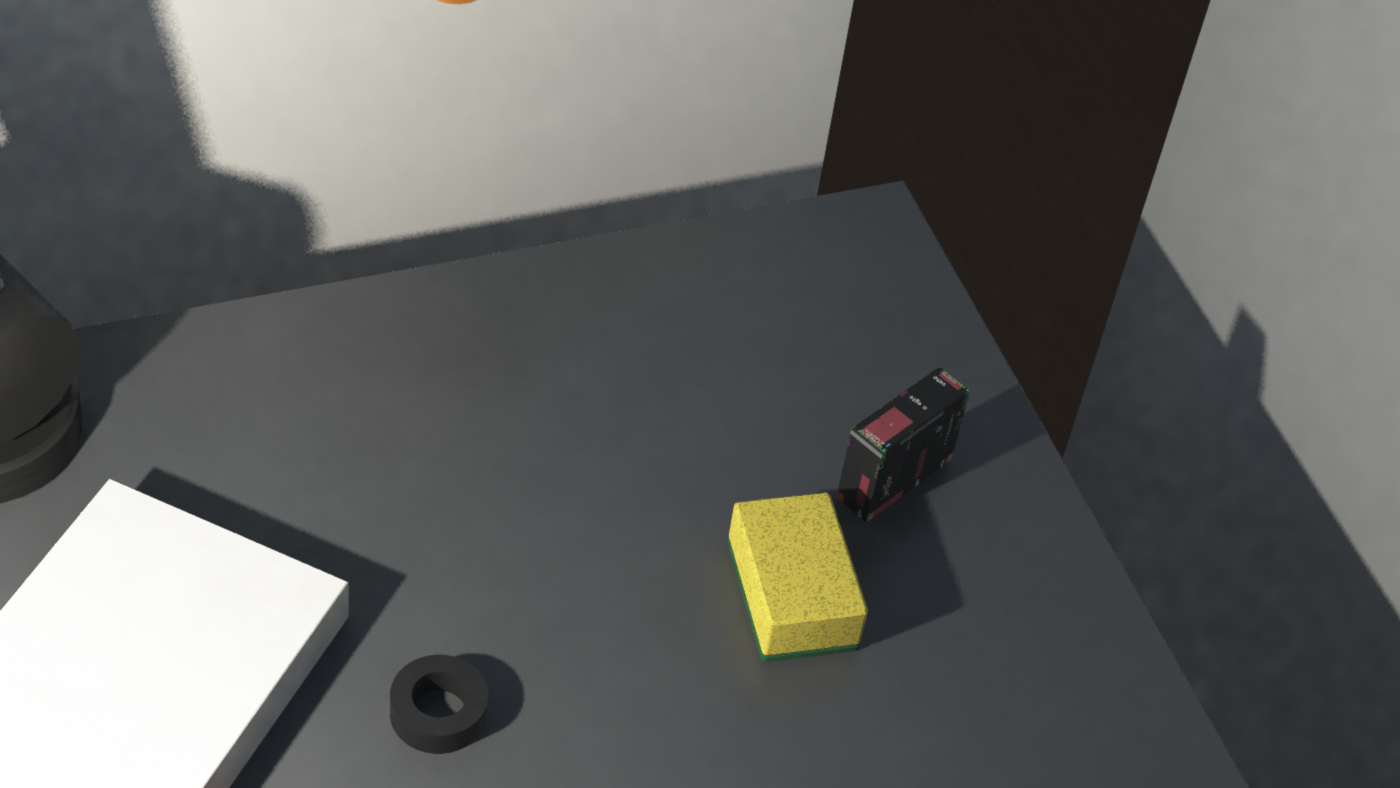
Q1. From the camera, how far is the sponge near 796,577?
A1. 153 centimeters

Q2. How far are the box near 902,444 and the sponge near 796,577 from each other?
A2. 12 centimeters

Q3. I'm checking: the box near 902,444 further than 250 centimeters from the camera?
A3. nope

